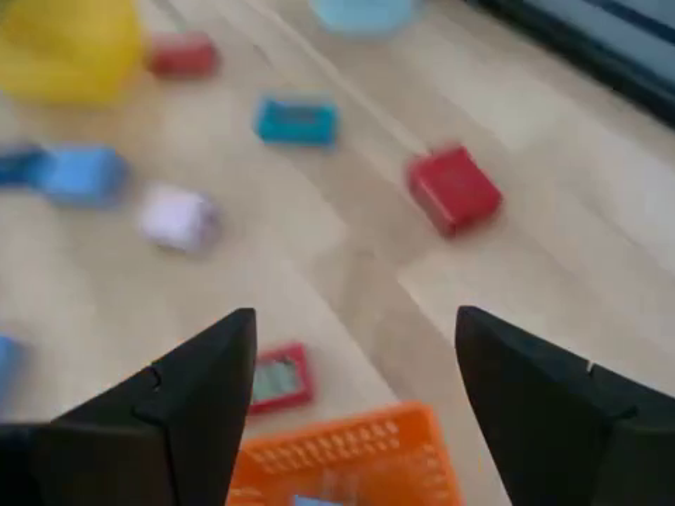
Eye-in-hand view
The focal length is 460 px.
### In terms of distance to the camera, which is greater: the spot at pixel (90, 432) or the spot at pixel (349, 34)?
spot at pixel (349, 34)

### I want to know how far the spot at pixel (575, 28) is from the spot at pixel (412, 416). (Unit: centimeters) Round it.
36

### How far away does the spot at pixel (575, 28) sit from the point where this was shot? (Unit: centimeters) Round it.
40

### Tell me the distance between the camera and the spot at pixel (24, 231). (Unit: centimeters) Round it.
38

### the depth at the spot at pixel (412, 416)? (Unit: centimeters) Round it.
23

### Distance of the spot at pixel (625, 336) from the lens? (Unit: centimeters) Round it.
29

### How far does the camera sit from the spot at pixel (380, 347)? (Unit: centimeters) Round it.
30

